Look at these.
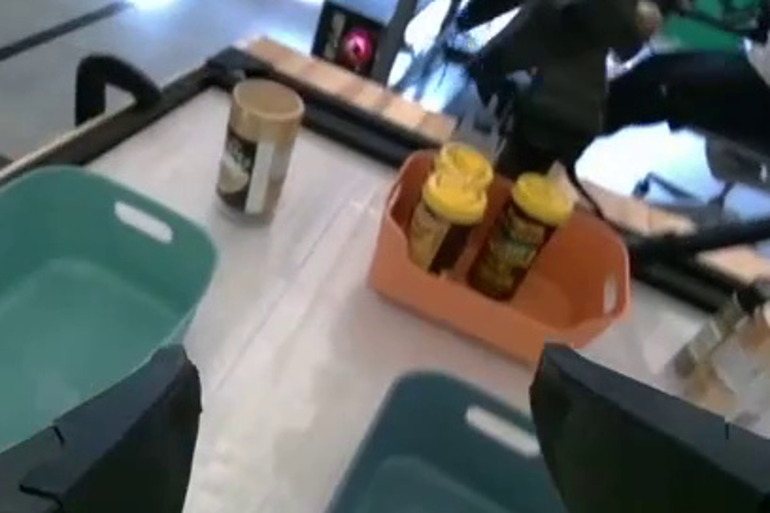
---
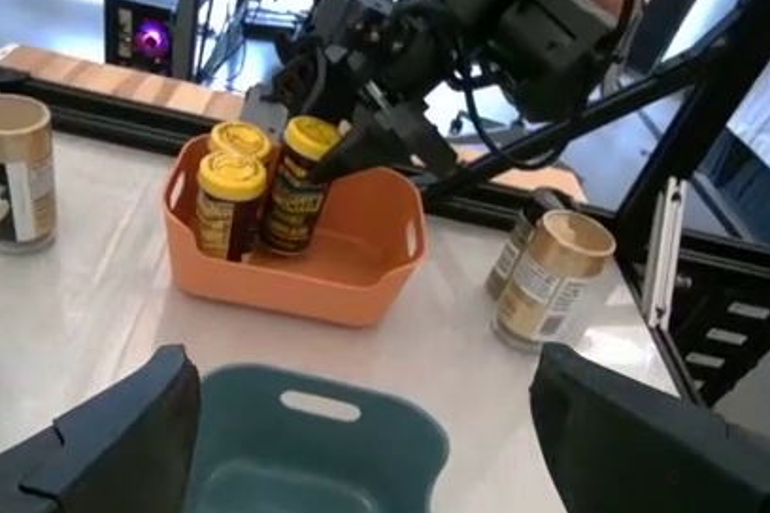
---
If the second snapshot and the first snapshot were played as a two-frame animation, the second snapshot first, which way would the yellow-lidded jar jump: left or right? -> right
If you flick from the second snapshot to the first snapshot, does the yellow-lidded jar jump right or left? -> right
